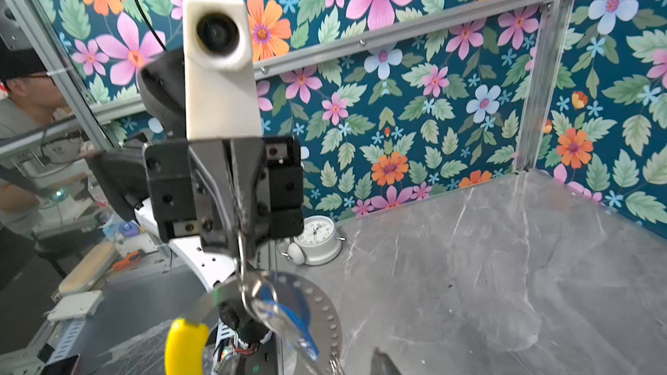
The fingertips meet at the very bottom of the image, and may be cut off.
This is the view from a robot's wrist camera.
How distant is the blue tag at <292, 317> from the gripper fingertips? 2.1 cm
